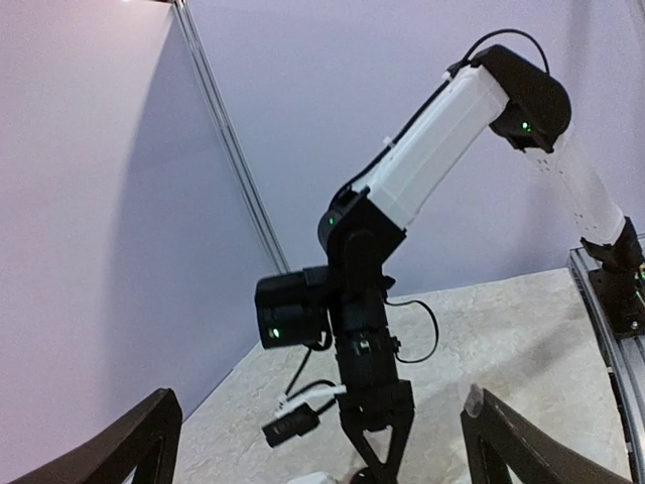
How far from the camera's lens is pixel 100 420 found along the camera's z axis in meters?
0.446

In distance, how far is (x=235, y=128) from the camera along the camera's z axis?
2.844ft

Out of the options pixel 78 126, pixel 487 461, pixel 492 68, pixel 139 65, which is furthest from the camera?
pixel 139 65

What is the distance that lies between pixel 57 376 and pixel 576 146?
2.603ft

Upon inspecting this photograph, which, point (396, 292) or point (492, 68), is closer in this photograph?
point (492, 68)

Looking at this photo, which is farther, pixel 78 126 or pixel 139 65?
pixel 139 65

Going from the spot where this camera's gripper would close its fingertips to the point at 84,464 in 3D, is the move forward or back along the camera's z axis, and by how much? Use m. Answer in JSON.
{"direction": "back", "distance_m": 0.041}

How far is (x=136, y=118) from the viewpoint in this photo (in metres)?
0.636

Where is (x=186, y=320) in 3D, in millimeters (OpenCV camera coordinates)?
(-275, 173, 663)

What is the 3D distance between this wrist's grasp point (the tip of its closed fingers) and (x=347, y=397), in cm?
20.9

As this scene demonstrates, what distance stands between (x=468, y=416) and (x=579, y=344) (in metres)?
0.455

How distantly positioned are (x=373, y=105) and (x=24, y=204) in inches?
27.47

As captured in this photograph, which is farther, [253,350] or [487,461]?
[253,350]

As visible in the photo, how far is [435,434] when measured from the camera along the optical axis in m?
0.373

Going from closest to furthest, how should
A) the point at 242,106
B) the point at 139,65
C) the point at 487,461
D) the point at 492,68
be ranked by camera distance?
the point at 487,461 → the point at 492,68 → the point at 139,65 → the point at 242,106

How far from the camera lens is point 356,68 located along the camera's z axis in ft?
2.224

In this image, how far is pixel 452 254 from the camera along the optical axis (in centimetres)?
73.9

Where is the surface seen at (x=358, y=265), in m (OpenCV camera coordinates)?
(0.033, 0.024, 0.290)

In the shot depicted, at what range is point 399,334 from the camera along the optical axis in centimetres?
62.5

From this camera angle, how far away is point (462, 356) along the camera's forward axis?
493 millimetres

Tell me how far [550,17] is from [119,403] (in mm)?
1076

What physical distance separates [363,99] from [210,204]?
0.428 metres

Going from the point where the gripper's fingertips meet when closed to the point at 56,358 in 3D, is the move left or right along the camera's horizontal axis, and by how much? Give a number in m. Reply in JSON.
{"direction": "left", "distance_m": 0.422}

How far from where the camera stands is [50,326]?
42.1cm

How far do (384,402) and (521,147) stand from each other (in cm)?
31.7

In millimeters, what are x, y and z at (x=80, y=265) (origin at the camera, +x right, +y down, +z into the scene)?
(-411, 49, 490)

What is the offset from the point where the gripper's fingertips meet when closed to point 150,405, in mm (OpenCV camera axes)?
(-48, -5, -12)
